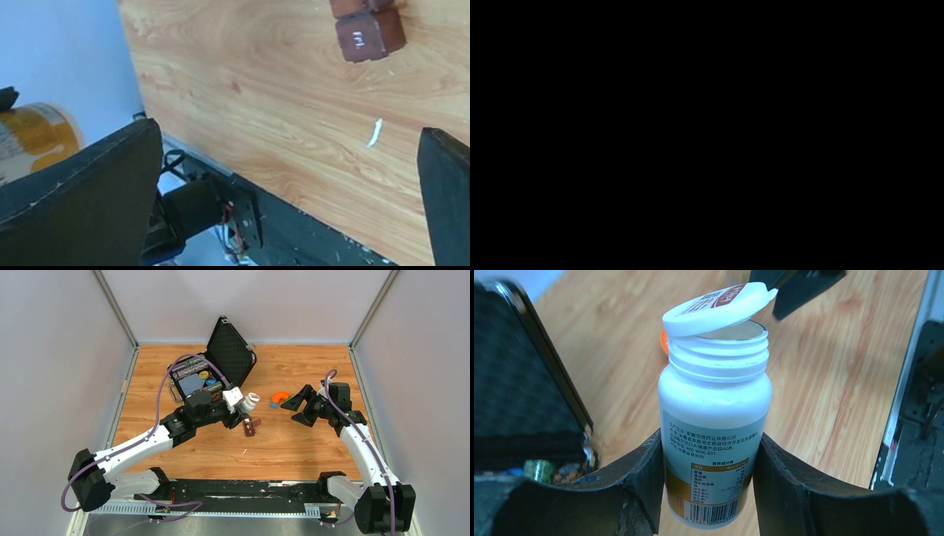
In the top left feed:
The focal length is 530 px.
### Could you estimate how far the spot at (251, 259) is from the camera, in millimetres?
~682mm

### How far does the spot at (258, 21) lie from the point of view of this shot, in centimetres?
~46.4cm

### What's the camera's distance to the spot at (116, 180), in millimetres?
~123mm

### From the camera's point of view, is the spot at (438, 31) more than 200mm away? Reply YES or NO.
YES

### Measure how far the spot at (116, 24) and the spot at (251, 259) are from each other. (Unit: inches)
~17.6in

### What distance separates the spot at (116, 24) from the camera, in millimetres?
~882mm

